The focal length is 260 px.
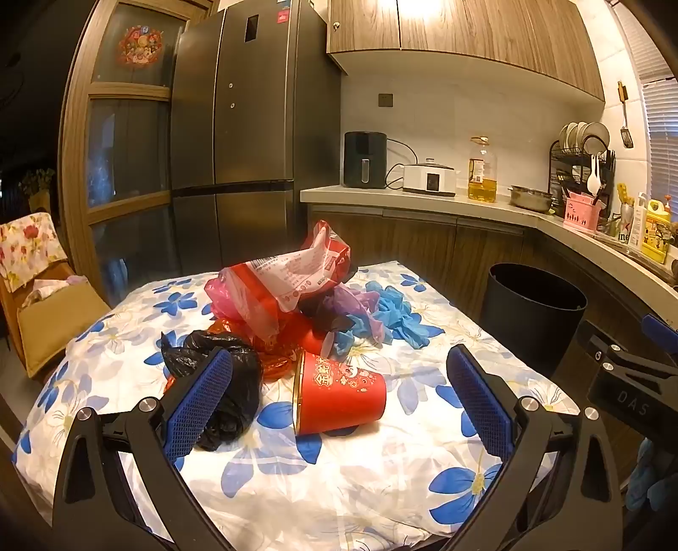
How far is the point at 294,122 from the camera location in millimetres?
895

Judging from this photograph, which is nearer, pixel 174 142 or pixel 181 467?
pixel 181 467

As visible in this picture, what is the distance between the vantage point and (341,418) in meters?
0.217

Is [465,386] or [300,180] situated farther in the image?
[300,180]

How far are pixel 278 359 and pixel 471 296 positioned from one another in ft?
3.133

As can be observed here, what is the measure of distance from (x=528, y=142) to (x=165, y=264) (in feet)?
7.405

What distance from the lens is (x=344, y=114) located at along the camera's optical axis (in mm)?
1372

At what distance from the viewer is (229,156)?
94.6 centimetres

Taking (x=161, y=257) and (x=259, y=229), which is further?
(x=161, y=257)

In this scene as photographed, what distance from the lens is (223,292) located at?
322 mm

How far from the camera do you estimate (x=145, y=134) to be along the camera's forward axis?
0.938 m

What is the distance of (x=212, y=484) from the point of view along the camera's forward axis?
0.153 metres

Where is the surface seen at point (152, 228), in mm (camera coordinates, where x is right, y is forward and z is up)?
(-997, 1139, 263)

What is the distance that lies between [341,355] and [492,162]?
1265 mm

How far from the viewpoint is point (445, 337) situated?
1.226 feet

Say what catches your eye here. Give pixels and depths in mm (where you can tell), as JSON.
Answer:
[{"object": "chair", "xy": [47, 305]}, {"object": "red paper cup", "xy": [339, 396], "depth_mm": 219}, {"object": "fridge", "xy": [250, 106], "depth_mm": 838}, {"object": "black bin", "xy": [530, 314], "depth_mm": 331}, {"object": "black plastic bag", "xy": [225, 386]}, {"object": "purple glove", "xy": [356, 303], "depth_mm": 365}]

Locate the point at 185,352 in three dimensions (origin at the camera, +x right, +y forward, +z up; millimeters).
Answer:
(-132, 194, -65)

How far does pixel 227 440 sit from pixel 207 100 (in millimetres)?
1259
